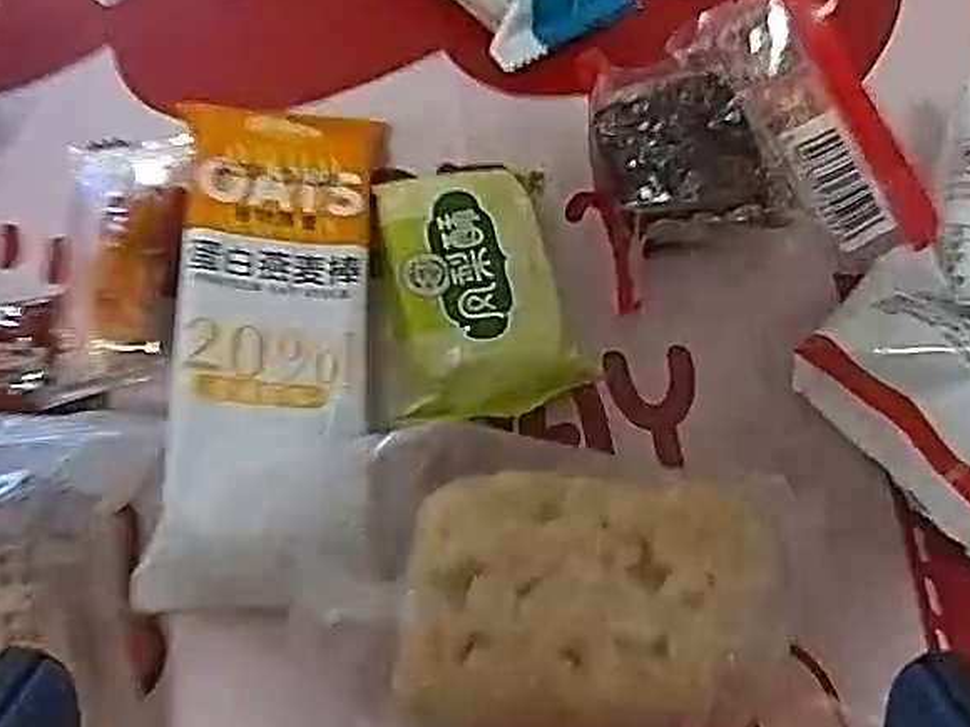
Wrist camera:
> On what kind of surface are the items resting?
A pink and red printed surface.
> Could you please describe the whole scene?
Several packaged snacks lie on a pink and red surface printed with dark red lettering. They include an orange and white packet labelled "OATS", a green packet with Chinese characters, and a pale, biscuit-like item in a clear wrapper. A dark item in clear wrapping and a packet with a barcode lie towards the upper right, and dark blue parts are visible in the two lower corners.
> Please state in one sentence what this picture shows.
The picture shows an assortment of individually wrapped snacks spread out on a pink and red printed surface.
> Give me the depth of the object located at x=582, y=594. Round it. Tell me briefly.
That's 20cm.
